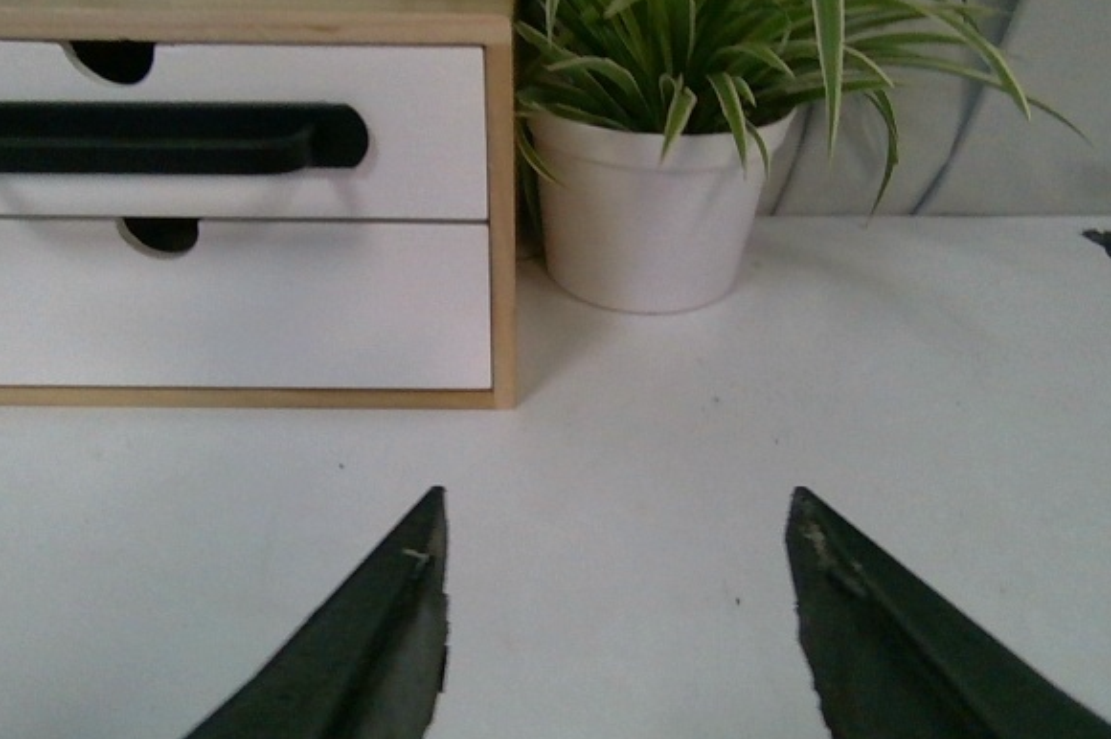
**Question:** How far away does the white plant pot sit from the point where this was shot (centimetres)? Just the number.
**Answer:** 47.9

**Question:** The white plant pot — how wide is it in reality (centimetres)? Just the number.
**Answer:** 14.2

